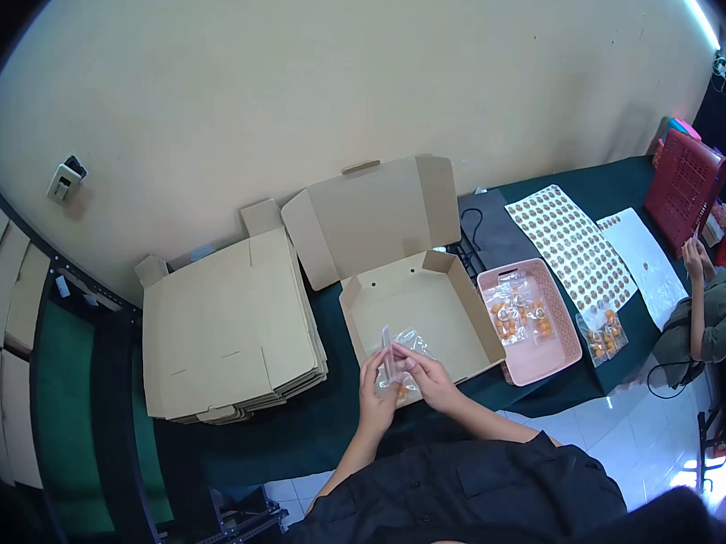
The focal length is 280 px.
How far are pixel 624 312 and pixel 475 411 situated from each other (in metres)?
0.714

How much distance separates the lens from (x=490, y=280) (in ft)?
2.351

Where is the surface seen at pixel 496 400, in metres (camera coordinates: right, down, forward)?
(0.361, 0.352, 0.638)

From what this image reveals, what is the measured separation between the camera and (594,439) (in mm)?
931

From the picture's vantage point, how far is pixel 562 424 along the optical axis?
1.049 metres

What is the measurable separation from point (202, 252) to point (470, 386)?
32.35 inches

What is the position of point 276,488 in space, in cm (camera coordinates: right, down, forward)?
(-49.4, 118.2, 112.5)

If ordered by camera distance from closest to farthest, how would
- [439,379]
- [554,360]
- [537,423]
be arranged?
[439,379] < [554,360] < [537,423]

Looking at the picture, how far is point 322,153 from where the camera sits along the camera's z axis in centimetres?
68.3

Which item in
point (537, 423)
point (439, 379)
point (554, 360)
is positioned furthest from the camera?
point (537, 423)

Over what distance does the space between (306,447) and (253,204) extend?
25.69 inches

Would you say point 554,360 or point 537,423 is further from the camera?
point 537,423

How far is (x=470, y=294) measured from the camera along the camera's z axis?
0.684 meters

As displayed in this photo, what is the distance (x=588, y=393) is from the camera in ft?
1.814

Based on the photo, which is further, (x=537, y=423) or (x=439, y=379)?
(x=537, y=423)

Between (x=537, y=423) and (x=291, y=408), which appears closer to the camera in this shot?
(x=291, y=408)

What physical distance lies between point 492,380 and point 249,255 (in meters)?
0.692

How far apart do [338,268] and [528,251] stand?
1.906 ft

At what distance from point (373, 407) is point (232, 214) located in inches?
22.74

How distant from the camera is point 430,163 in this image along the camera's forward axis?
2.289 feet

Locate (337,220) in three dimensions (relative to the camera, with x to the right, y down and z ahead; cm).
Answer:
(-6.9, -14.1, 75.0)

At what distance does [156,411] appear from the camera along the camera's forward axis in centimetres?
44.5

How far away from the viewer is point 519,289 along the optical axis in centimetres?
71.3
